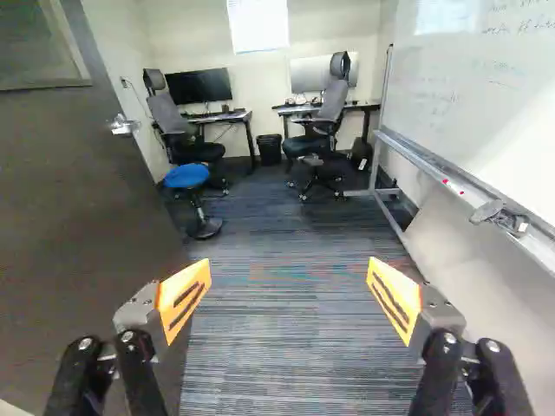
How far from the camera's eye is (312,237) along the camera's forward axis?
166.9 cm

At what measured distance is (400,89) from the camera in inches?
52.91

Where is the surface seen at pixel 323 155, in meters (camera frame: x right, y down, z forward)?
(0.380, -0.607, 2.048)

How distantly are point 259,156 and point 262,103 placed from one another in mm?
763

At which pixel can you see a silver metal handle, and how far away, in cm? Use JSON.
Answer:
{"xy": [124, 127], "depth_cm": 77.0}

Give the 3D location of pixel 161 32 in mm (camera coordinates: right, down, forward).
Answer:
(-1535, -2294, 2518)

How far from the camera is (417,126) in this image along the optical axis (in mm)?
1177

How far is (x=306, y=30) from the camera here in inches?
96.30

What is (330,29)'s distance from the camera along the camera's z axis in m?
2.43

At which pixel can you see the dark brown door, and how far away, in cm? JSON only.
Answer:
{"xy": [77, 209], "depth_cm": 52.8}

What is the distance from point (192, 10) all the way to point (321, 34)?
5.103 feet

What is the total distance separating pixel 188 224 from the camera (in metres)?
1.84

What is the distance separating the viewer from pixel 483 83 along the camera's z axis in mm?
717

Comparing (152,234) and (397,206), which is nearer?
(152,234)

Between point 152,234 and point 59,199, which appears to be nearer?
point 59,199

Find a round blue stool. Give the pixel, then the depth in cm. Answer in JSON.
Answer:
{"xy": [186, 176], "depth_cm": 152.8}

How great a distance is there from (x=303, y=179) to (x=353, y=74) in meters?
1.47

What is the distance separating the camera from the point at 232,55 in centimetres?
261.4

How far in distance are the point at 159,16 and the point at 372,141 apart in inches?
121.22

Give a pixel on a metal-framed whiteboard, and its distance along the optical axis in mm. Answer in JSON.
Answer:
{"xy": [478, 96], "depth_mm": 748}

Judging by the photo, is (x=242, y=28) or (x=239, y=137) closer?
(x=242, y=28)
